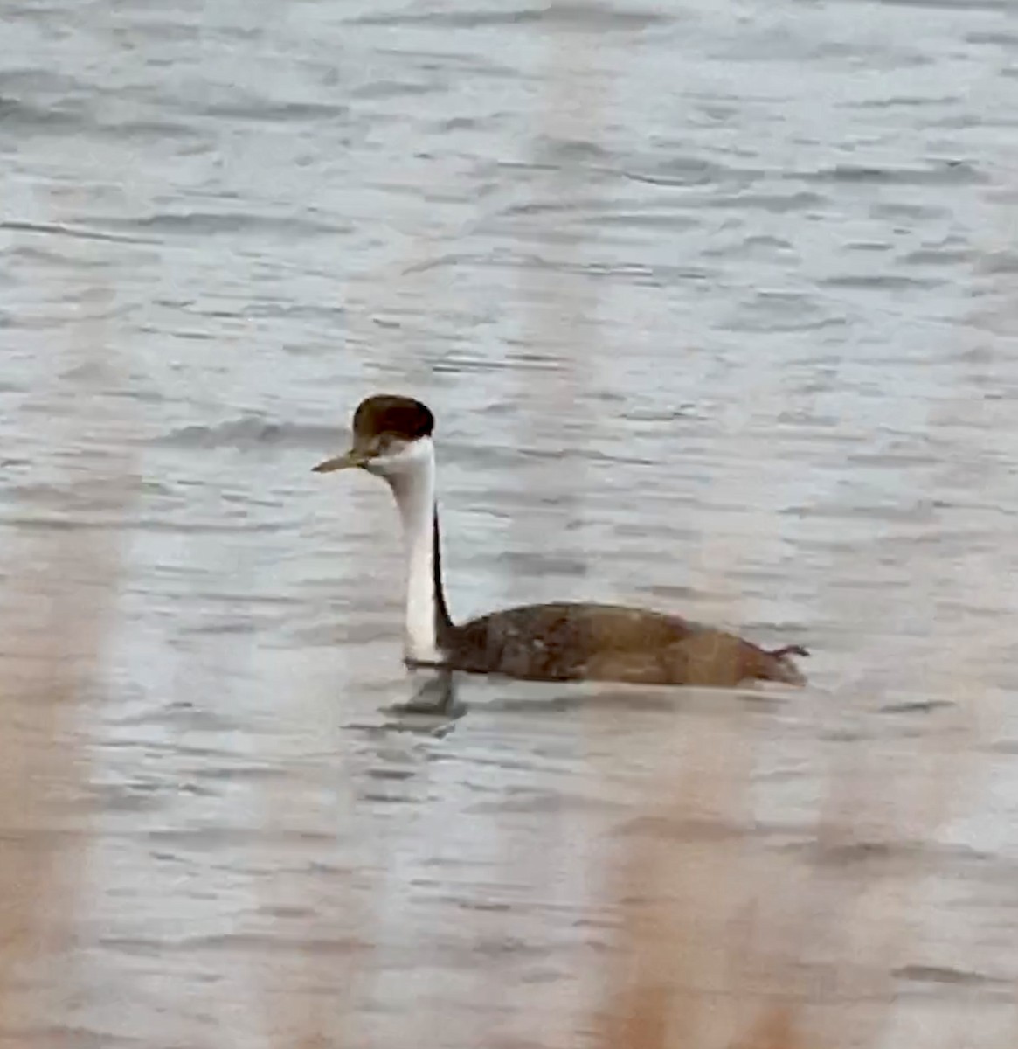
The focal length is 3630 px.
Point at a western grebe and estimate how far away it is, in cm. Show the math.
Pixel: (533, 625)
Endpoints: (319, 466), (801, 684)
Size in the image = √((801 − 319)² + (684 − 466)²) = 529 px
Physical size ≈ 45.0 cm
Depth = focal length × physical size / size in the image = 3630 × 45.0 / 529 = 308.8 cm
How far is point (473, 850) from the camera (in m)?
3.089
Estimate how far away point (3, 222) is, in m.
3.098
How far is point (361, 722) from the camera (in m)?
3.096
